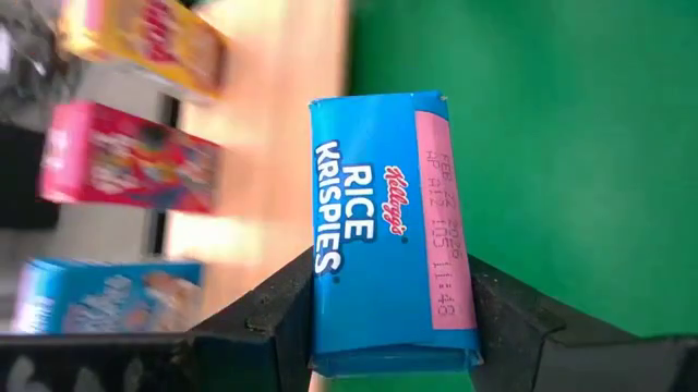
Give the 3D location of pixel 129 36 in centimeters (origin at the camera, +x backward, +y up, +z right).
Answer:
(-28.1, 13.2, -17.9)

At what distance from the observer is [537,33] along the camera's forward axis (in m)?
0.28

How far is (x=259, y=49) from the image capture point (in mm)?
350

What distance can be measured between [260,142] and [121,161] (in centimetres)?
11.4

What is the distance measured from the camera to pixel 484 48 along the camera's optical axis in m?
0.30

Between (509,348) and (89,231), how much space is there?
2541mm

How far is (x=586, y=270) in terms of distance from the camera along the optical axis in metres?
0.24

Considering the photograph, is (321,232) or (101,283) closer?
(321,232)

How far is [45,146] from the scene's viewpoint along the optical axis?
2.19 m

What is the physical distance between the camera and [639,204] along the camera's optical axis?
9.29 inches

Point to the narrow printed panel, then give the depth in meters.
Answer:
(446, 223), 0.084 meters

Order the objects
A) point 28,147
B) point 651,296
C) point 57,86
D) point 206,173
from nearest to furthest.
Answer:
point 651,296
point 206,173
point 28,147
point 57,86

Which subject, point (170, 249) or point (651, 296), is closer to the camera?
point (651, 296)

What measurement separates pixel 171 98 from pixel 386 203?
46.8 centimetres

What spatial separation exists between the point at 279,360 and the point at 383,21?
0.35 m

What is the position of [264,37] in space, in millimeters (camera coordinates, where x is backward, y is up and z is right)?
(-349, 161, -87)

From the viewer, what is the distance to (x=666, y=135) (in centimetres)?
23.4

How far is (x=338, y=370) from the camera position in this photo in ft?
0.27
